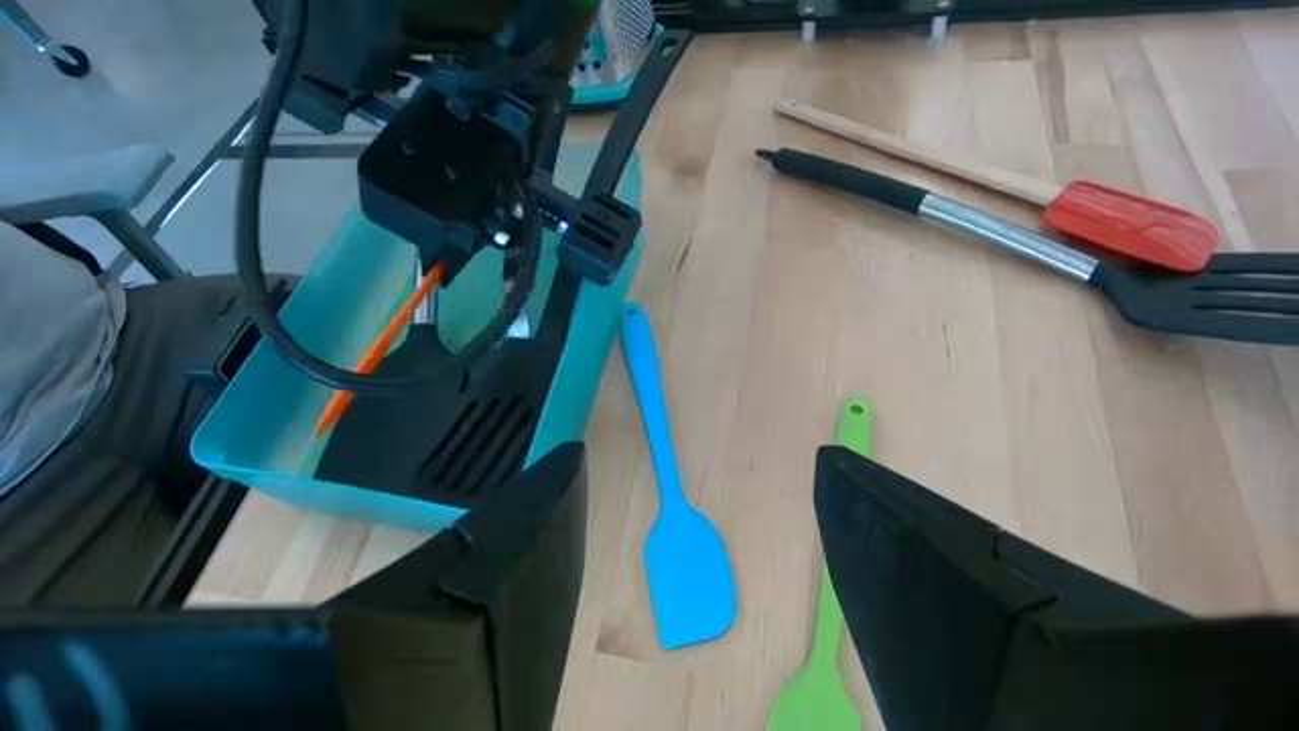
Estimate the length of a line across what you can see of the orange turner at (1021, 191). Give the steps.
True span: about 27.7 cm
Endpoints: (797, 121), (1212, 251)
Apparent span = sqrt((1212 - 797)^2 + (251 - 121)^2) = 435 px
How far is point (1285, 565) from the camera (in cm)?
28.2
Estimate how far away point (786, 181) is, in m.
0.476
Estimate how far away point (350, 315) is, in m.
0.448
